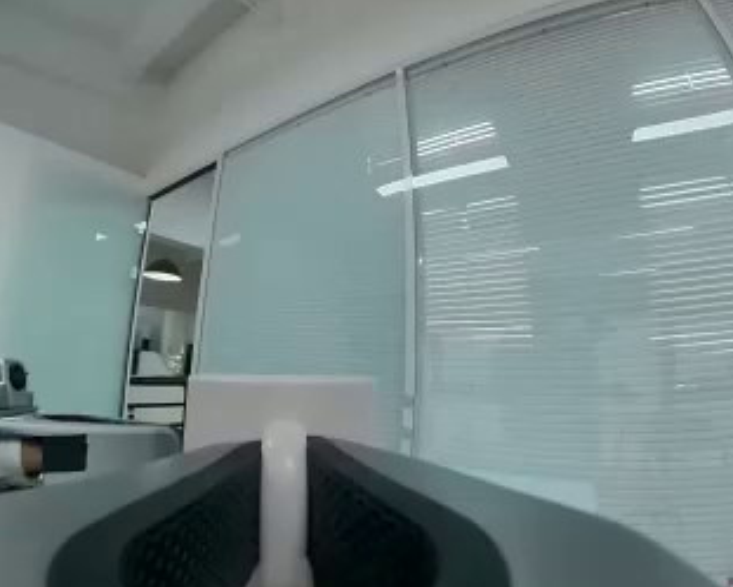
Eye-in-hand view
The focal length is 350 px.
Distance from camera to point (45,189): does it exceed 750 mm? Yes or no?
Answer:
Yes.
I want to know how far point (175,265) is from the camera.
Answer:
229.7 cm.
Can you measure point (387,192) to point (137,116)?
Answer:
252.7 cm.
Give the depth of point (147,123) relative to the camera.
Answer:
250.4 cm.
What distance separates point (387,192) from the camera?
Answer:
137.1 cm.
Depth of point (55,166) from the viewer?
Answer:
188.6 cm.
